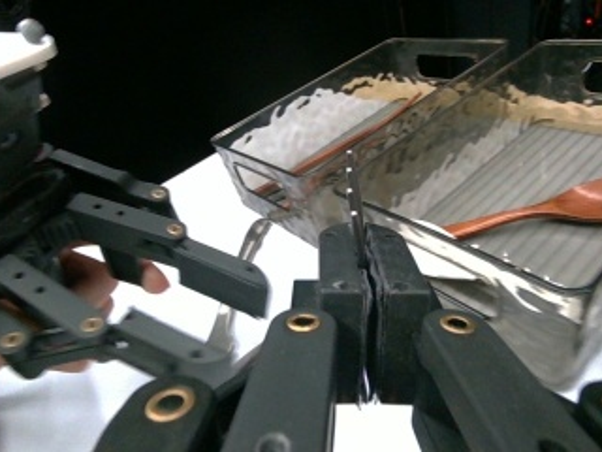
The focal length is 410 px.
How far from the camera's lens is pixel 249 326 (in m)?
0.30

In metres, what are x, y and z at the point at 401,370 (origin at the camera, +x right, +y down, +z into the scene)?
(0.019, 0.027, 0.075)

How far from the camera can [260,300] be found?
0.530ft

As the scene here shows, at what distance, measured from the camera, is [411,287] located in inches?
2.92

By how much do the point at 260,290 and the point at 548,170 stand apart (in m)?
0.28

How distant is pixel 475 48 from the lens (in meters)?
0.41

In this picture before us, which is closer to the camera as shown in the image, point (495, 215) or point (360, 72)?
point (495, 215)

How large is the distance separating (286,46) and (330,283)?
1146 millimetres

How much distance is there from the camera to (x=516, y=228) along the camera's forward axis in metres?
0.29

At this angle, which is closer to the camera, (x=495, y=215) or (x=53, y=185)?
(x=53, y=185)

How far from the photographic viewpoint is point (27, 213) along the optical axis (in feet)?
0.53

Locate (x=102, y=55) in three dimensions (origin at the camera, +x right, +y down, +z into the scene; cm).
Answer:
(-39.3, -33.8, 82.1)

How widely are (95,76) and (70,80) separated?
0.147 ft

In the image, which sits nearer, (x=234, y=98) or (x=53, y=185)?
(x=53, y=185)

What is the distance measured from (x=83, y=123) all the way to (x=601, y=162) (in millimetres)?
861

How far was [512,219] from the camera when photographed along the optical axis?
0.28 metres

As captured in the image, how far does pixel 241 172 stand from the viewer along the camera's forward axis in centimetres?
37.6
